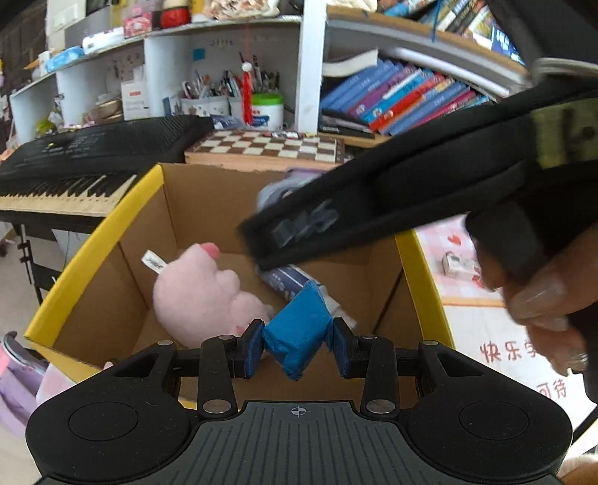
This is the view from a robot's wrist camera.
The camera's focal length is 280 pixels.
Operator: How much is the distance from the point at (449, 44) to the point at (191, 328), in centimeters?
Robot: 69.4 cm
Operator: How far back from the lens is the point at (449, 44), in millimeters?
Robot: 410 mm
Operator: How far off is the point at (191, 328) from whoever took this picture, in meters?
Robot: 0.188 m
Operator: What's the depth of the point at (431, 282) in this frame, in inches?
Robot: 5.9 in
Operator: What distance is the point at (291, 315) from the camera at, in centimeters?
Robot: 13.9 cm
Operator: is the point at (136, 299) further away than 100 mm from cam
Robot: yep
